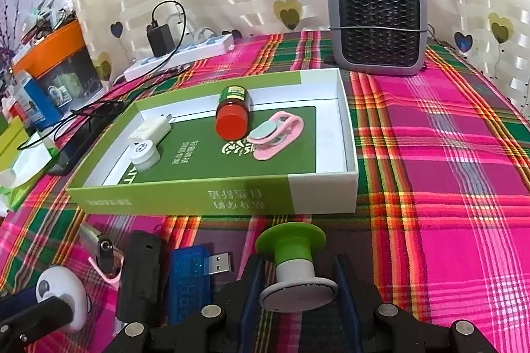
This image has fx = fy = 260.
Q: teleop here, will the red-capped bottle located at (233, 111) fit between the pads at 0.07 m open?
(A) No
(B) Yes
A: (B) Yes
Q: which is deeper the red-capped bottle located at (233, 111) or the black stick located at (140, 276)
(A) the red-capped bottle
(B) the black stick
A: (A) the red-capped bottle
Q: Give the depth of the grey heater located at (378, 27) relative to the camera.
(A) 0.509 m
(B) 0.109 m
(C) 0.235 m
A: (C) 0.235 m
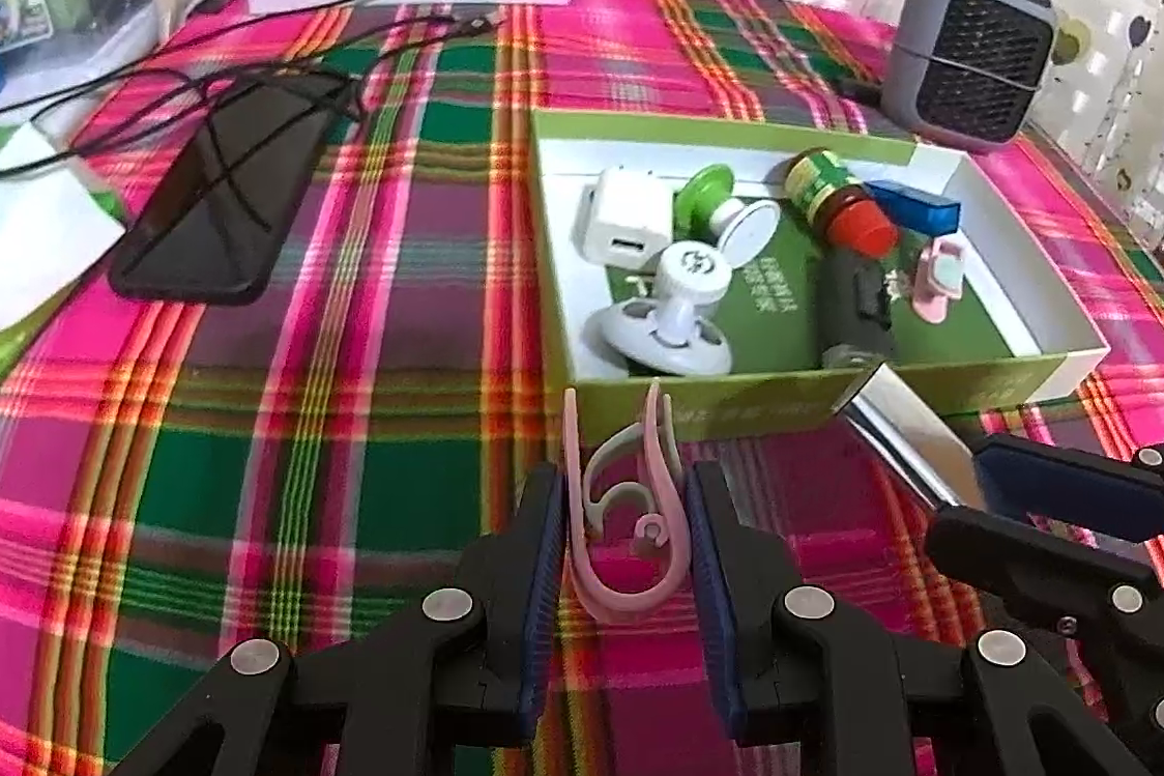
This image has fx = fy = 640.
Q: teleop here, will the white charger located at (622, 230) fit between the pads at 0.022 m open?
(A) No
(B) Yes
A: (A) No
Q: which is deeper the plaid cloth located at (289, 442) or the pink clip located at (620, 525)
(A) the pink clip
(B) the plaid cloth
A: (B) the plaid cloth
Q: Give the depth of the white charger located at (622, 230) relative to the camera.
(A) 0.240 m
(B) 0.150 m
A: (A) 0.240 m
